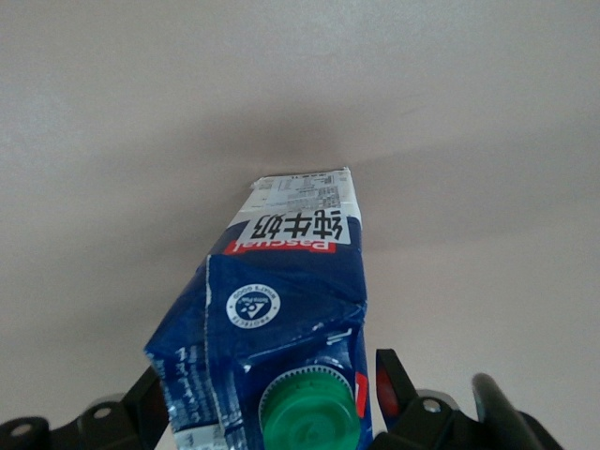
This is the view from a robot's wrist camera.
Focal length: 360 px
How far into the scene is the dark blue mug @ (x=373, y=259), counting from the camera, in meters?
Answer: I can't spot any dark blue mug.
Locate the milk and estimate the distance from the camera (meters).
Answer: (x=281, y=282), 0.129 m
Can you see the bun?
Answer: no
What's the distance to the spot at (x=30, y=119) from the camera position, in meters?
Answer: ~0.277 m
